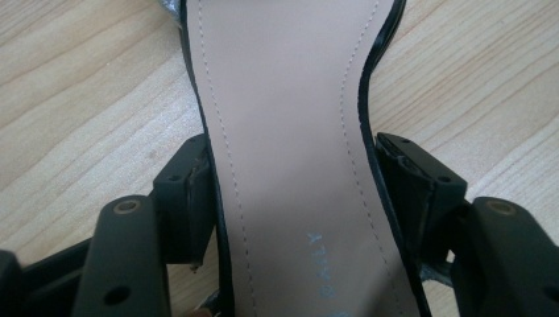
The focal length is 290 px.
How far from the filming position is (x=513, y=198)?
0.121 metres

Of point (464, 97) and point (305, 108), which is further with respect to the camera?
point (464, 97)

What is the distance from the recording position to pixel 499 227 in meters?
0.062

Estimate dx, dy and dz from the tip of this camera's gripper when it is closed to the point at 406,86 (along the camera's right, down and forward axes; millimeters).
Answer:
(43, -32, 6)

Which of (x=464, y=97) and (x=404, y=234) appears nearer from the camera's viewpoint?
(x=404, y=234)

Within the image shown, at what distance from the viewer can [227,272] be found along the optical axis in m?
0.077

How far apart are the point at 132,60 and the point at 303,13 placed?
2.69 inches

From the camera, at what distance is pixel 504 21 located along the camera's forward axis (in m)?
0.120

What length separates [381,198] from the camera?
8.1 cm

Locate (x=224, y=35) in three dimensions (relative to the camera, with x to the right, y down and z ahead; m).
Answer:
(-0.017, -0.039, 0.089)

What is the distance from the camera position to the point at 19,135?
10.9 cm

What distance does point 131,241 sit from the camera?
0.060 meters

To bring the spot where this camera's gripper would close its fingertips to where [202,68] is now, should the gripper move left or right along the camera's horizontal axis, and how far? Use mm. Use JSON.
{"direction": "left", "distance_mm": 33}

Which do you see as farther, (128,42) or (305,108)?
(128,42)

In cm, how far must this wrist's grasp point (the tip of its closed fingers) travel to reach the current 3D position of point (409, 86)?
5.5

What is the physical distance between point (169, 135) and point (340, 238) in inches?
2.98

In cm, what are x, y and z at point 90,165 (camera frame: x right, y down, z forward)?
(-7.4, 0.3, 11.1)

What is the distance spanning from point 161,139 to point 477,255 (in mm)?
107

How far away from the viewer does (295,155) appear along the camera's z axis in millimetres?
84

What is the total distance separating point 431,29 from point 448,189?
0.265 ft

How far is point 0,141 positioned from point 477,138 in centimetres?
19.1

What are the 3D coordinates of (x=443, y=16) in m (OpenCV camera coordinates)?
(0.069, -0.059, 0.119)

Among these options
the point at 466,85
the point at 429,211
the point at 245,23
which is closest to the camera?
the point at 429,211

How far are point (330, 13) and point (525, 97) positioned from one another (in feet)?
0.302

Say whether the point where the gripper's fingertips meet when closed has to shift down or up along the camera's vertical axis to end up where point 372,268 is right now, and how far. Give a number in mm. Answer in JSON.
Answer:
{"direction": "down", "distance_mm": 27}

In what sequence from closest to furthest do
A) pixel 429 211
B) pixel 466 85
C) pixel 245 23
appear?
pixel 429 211 < pixel 245 23 < pixel 466 85

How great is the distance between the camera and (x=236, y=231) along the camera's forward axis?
80 mm
